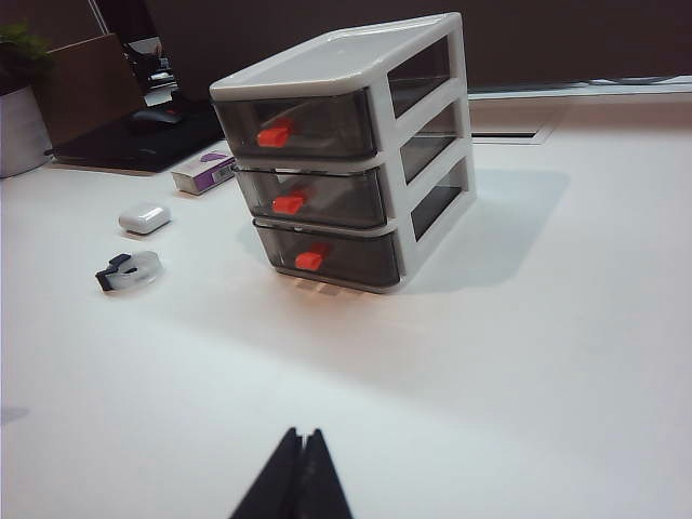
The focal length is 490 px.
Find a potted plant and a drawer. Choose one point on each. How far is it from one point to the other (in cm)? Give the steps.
Potted plant: pixel (25, 60), depth: about 88.0 cm
Drawer: pixel (344, 200), depth: about 33.8 cm
Difference in the image plane: about 66.0 cm
Depth difference = 88.0 - 33.8 = 54.2 cm
Total distance = sqrt(difference in the image plane^2 + depth difference^2) = sqrt(66.0^2 + 54.2^2) = 85.4 cm
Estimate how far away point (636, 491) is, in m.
0.212
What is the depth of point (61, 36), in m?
1.102
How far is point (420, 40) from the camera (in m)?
0.338
